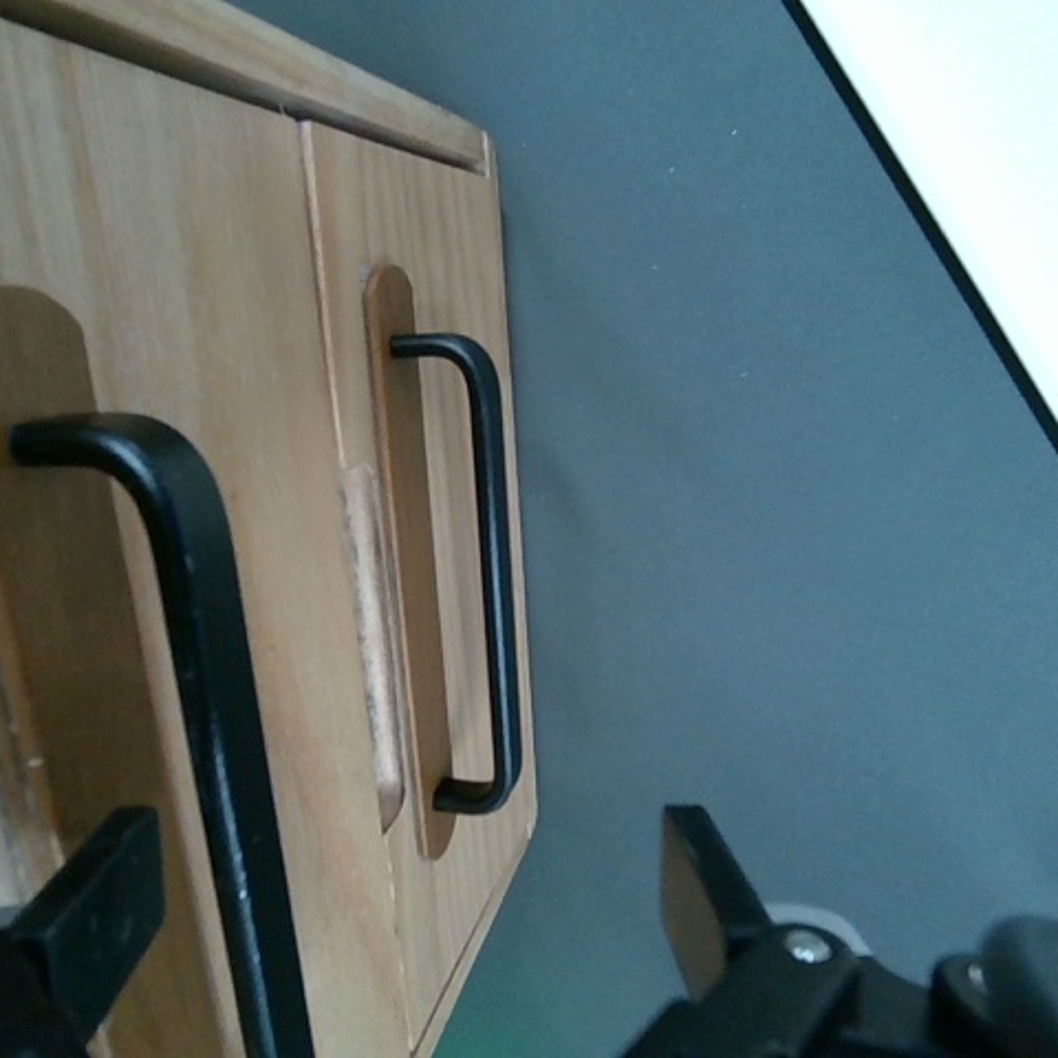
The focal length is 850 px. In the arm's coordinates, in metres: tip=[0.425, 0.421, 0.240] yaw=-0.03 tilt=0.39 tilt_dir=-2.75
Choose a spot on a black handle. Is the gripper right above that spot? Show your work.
Black handle: at (457, 794)
Where the gripper would land: (638, 490)
Error right in the picture ≈ -0.040 m
Error up in the picture ≈ -0.084 m
Picture right, in the arm's axes = (cos(yaw), sin(yaw)) = (cos(-0.03), sin(-0.03)) = (1.000, -0.030)
Picture up, in the arm's axes = (-sin(yaw), cos(yaw)) = (0.030, 1.000)
Move = error right × picture right + error up × picture up = -0.040 × (1.000, -0.030) + (-0.084) × (0.030, 1.000) = (-0.043, -0.083) m
New position = tip + move = (0.425, 0.421) + (-0.043, -0.083) = (0.382, 0.338) m
Length of the move = √((-0.043)² + (-0.083)²) = 0.093 m
Lined up (within 0.02 m)? 0.093 ≥ 0.02, so no
